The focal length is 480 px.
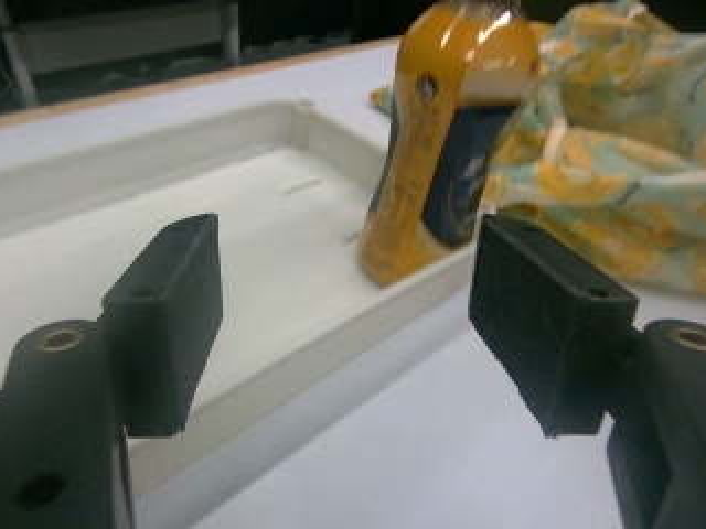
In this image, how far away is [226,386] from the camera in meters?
0.17

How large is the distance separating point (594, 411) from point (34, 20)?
6.085ft

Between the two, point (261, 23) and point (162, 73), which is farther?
point (261, 23)

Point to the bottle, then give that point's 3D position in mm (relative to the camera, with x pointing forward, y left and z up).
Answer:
(442, 142), at (213, -39, 54)

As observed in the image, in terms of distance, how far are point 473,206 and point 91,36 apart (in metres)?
1.73

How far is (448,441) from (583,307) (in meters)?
0.15

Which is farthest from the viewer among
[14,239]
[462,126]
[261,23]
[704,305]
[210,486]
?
[261,23]

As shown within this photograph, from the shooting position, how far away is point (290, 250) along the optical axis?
28.6cm

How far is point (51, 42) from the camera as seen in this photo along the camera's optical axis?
144.3 cm

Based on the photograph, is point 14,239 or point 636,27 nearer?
point 14,239

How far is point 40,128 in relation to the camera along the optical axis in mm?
366

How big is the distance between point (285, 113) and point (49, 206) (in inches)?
7.06

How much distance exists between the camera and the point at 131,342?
74 mm

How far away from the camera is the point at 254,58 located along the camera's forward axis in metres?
2.39

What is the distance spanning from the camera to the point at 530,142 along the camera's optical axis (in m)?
0.32

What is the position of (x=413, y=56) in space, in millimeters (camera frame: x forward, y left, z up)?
(203, -25, 87)

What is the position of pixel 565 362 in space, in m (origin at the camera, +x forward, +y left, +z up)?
(0.082, -0.035, -0.016)

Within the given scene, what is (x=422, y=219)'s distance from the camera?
0.24 meters
